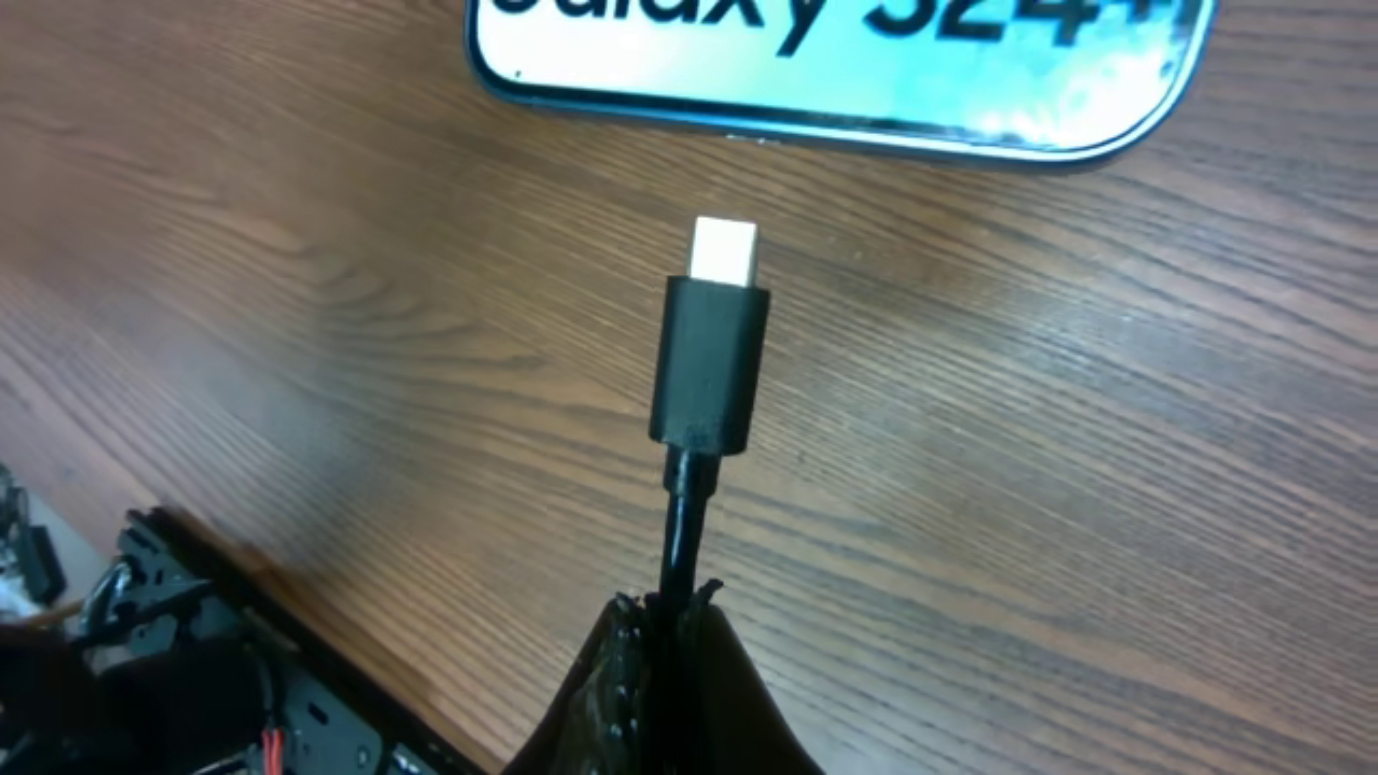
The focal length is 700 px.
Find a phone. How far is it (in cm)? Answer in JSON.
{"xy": [1021, 82], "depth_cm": 26.2}
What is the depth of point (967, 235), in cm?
27.0
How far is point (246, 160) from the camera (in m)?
0.440
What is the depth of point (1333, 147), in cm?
22.7
